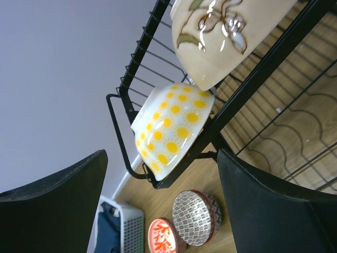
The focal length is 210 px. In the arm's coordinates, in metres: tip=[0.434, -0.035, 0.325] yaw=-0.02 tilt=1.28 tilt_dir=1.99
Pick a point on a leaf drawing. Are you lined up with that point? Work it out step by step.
Leaf drawing: at (188, 39)
Spot straight below the gripper: (325, 158)
Offset right in the picture ≈ 0.023 m, ignoring height (the point only appears left of the landing spot because of the viewpoint)
Offset up in the picture ≈ 0.082 m
Picture right, in the arm's axes = (cos(yaw), sin(yaw)) = (cos(-0.02), sin(-0.02)) = (1.000, -0.020)
Picture up, in the arm's axes = (-sin(yaw), cos(yaw)) = (0.020, 1.000)
Move = offset right × picture right + offset up × picture up = 0.023 × (1.000, -0.020) + 0.082 × (0.020, 1.000) = (0.025, 0.082) m
New position = tip + move = (0.434, -0.035) + (0.025, 0.082) = (0.459, 0.047) m
Length of the move = √(0.025² + 0.082²) = 0.086 m
Lined up (within 0.02 m)? 0.086 ≥ 0.02, so no
